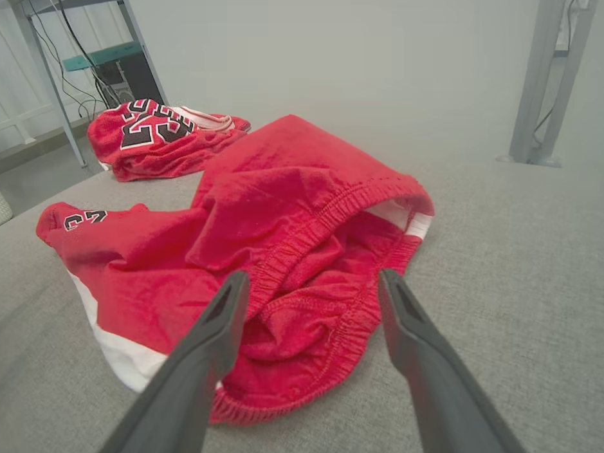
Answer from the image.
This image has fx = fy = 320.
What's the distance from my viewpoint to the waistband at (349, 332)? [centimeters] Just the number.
16.0

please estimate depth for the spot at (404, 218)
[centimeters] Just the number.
22.7

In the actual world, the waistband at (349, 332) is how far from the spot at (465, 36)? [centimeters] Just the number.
56.4

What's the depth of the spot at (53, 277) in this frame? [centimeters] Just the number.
27.7

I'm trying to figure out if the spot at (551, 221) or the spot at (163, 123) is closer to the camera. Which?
spot at (551, 221)

